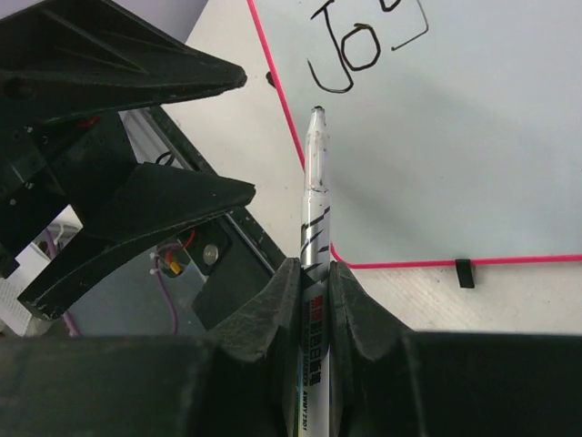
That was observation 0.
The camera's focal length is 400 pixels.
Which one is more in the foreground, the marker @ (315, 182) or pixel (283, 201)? the marker @ (315, 182)
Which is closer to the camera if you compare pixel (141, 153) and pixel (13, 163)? pixel (13, 163)
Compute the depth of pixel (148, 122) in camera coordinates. 0.738 m
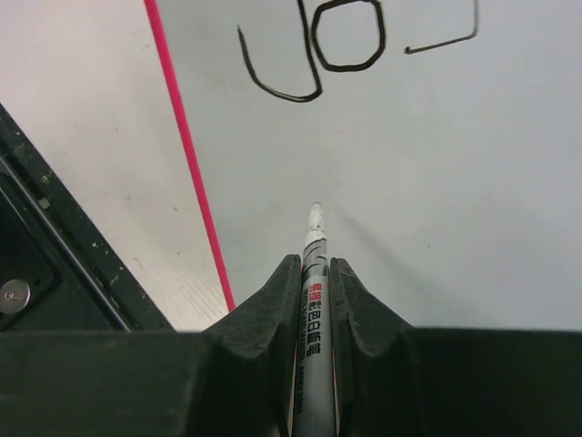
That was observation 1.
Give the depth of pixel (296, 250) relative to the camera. 0.240 m
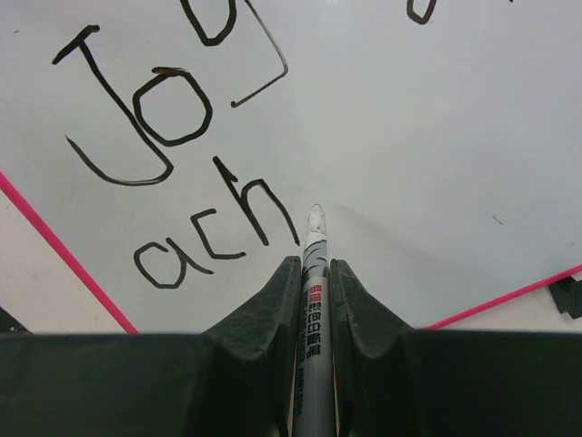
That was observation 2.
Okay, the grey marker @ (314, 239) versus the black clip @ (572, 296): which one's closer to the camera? the grey marker
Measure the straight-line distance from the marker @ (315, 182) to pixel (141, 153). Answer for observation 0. 0.672 m
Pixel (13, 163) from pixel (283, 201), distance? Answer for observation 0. 0.362 m
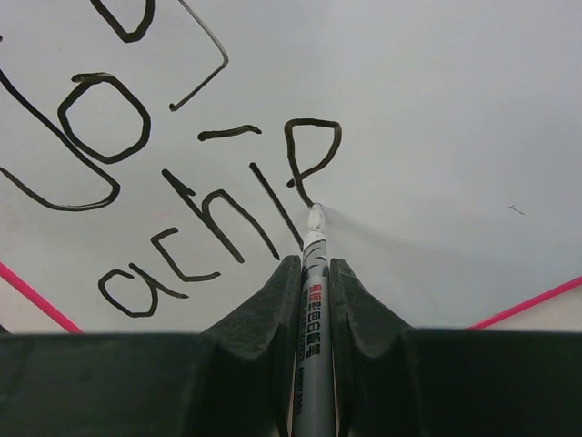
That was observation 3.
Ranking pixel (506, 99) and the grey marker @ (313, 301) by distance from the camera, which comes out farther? pixel (506, 99)
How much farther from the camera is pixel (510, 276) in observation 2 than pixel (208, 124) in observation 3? 0.092 m
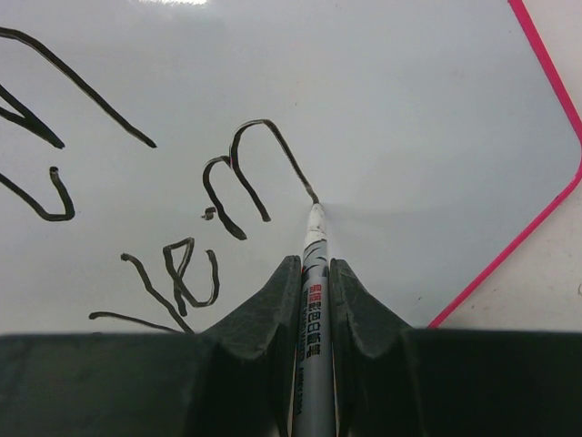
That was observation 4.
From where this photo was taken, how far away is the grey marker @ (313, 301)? 0.114 m
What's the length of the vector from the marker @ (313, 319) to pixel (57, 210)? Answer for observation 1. 0.357 m
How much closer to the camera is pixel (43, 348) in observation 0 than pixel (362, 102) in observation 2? 0.161 m
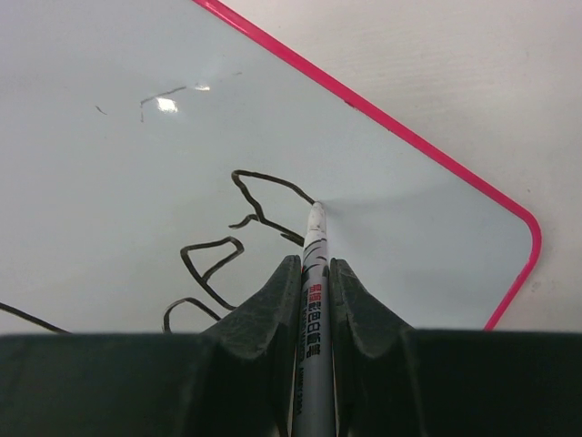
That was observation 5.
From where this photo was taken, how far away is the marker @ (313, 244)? 0.148 m
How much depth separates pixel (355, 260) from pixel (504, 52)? 0.058 m
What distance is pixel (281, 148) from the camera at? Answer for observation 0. 0.532 m
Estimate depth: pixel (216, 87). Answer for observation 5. 0.164 m
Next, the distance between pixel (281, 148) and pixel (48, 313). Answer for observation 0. 0.376 m
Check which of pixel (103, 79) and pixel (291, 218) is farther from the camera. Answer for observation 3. pixel (291, 218)
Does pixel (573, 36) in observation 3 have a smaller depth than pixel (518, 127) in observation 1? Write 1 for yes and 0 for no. 1
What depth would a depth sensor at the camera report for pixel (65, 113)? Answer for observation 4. 0.151 m
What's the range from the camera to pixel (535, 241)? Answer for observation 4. 0.246 m
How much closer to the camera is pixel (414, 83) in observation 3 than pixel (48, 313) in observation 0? 0.036 m
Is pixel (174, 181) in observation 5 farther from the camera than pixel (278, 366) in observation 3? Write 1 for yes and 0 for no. 1
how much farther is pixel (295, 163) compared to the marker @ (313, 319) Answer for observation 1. 0.106 m
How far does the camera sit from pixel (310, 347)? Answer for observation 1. 0.100 m
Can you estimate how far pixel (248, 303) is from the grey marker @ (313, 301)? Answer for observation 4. 0.023 m
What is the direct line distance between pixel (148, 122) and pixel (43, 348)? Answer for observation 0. 0.766 m
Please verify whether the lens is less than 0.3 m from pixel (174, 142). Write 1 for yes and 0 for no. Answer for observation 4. 1
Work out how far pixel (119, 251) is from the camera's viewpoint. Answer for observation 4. 0.177 m
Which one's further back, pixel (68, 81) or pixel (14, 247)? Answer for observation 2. pixel (14, 247)
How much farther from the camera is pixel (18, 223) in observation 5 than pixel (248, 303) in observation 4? 0.072 m
